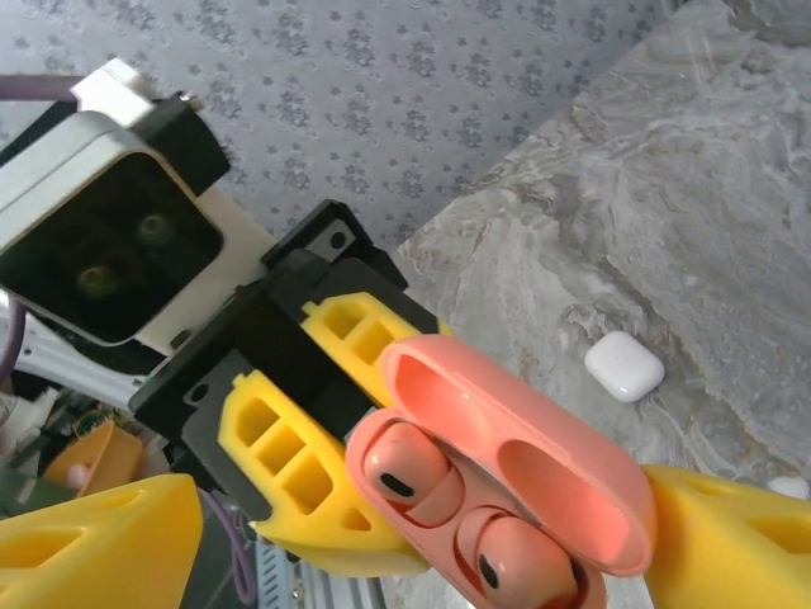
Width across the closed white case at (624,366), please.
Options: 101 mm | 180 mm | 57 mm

57 mm

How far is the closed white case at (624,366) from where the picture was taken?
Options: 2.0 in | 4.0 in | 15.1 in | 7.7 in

15.1 in

